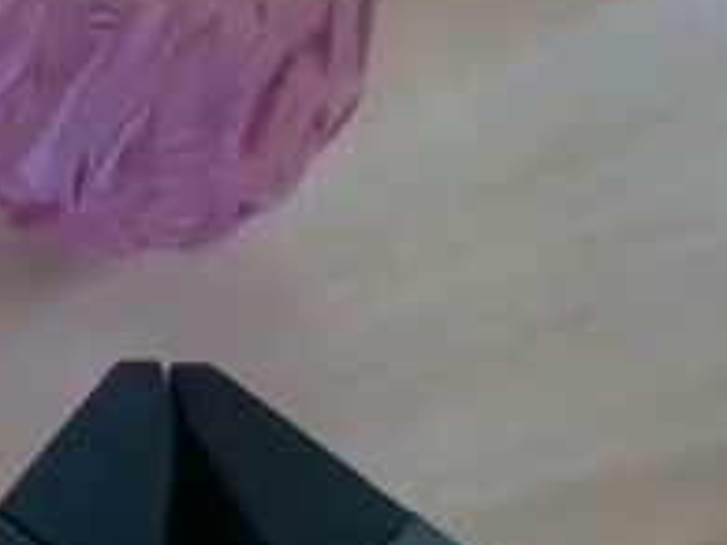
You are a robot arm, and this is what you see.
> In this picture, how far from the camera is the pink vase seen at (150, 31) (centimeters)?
Its depth is about 13.0cm.
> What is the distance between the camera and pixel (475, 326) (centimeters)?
It's roughly 20.8cm from the lens.
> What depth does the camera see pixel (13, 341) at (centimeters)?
Pixel (13, 341) sits about 17.3cm away.
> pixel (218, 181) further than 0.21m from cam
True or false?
False
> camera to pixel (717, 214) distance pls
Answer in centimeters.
Looks like 23.6cm.
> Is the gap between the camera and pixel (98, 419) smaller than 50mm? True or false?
False
